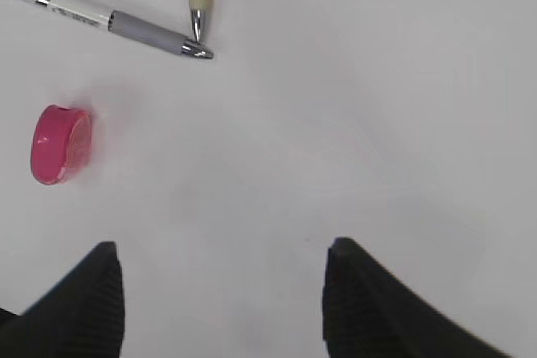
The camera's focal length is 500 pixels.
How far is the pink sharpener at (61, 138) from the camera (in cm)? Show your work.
True size ≈ 3.9 cm
Endpoints: (57, 184), (65, 108)
Apparent size = √((65 - 57)² + (184 - 108)²) = 76 px
Distance = focal length × true size / apparent size = 500 × 3.9 / 76 = 25.7 cm
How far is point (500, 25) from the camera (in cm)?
25.7
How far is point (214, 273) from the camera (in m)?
0.299
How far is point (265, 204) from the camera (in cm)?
28.8
